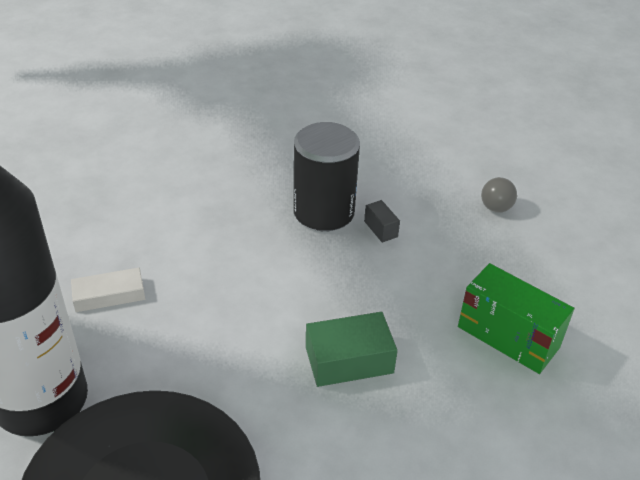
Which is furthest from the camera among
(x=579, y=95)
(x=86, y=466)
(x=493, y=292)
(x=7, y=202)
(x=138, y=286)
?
(x=579, y=95)

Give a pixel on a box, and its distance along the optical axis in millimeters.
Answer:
(514, 317), 774 millimeters

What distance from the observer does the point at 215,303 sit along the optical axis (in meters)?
0.852

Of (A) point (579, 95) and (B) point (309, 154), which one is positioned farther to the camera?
(A) point (579, 95)

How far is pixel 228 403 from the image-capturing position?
0.759 meters

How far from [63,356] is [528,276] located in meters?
0.504

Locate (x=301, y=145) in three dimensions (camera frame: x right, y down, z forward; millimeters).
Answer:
(-20, -104, 878)

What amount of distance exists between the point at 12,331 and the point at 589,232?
0.655 meters

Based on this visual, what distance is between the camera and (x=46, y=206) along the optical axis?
95.8 cm

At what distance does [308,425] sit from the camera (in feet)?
2.439

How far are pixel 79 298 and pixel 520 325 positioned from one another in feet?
1.469

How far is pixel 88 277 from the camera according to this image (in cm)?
84.9

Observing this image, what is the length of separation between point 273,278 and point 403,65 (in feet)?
1.618

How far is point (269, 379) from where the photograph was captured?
0.781m

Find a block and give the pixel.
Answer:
[107,289]

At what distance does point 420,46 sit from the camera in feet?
4.148

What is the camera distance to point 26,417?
2.317 feet

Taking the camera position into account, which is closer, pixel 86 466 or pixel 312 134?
pixel 86 466

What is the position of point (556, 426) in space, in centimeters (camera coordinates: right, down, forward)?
(22.3, 17.6, 75.0)
